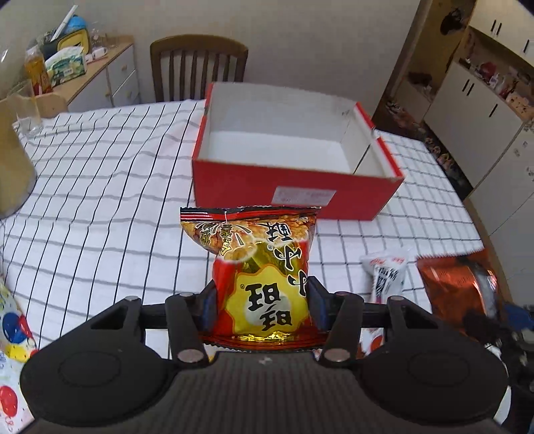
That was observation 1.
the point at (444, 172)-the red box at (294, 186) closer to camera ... red box at (294, 186)
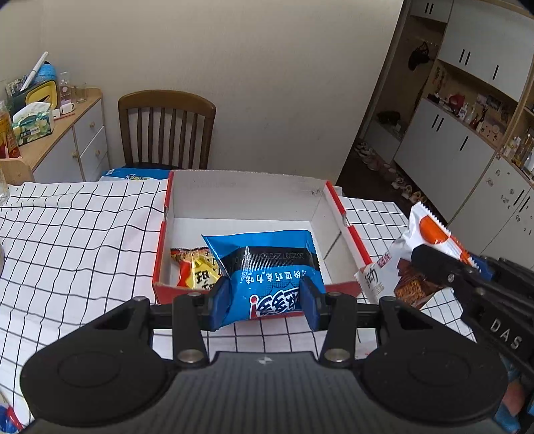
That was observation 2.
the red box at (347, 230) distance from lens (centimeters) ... 37.0
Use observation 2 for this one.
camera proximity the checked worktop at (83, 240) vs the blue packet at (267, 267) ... blue packet
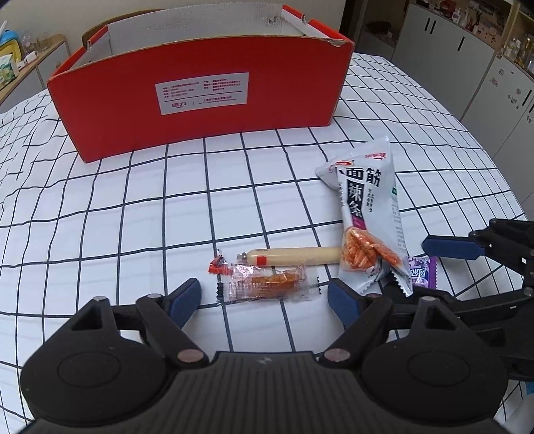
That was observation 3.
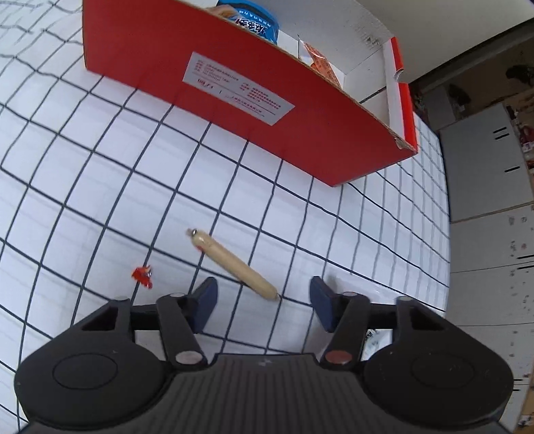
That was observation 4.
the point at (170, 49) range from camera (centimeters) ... 13.4
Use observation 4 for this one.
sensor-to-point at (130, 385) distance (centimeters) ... 4.4
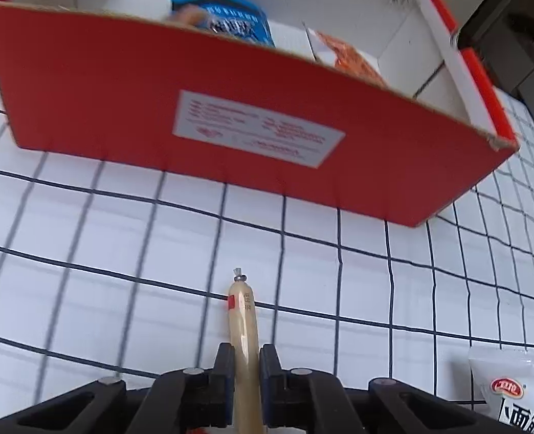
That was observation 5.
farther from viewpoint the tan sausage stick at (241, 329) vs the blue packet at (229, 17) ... blue packet
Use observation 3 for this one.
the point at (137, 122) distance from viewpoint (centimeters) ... 19.7
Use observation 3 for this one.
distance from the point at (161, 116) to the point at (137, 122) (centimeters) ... 2.4
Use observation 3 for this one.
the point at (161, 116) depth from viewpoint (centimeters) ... 20.0
